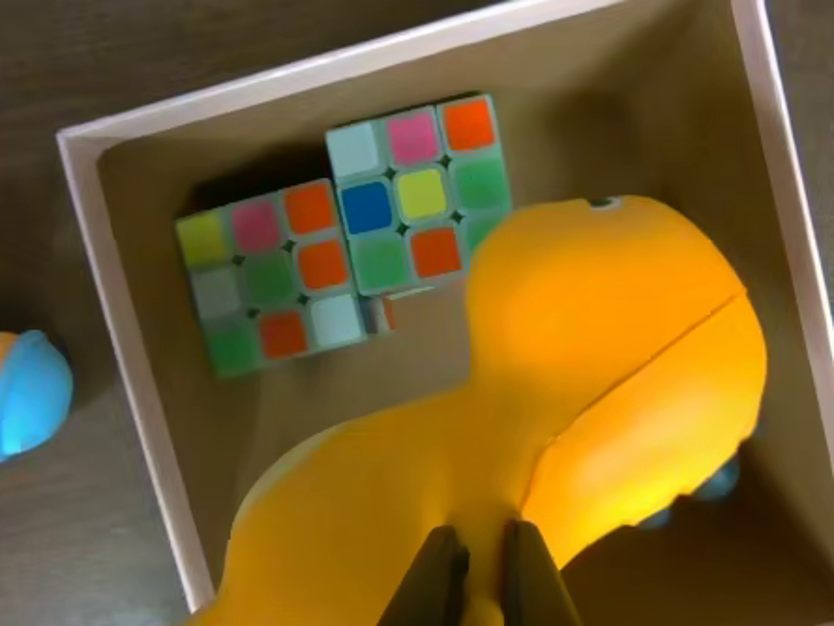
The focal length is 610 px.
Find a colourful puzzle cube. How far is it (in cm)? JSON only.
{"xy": [418, 158], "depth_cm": 20.2}
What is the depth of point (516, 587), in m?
0.073
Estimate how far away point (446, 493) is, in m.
0.102
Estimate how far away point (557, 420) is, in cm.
10.6
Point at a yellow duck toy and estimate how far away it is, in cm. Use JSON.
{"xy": [602, 411], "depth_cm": 10.7}
